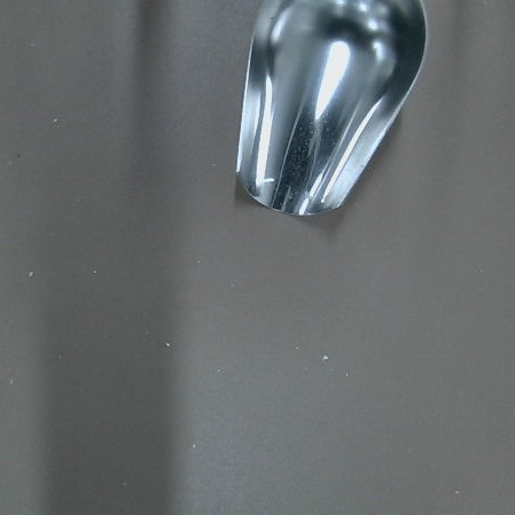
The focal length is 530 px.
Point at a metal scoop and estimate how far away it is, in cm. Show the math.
Position in the image: (332, 101)
Opposite edges: (245, 87), (400, 110)
Size in pixels = √((400 - 245)² + (110 - 87)²) = 157 px
Actual size ≈ 9.1 cm
Depth = focal length · actual size / size in pixels = 530 · 9.1 / 157 = 30.7 cm
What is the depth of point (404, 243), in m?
0.34
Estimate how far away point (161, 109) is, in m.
0.35
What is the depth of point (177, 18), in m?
0.34
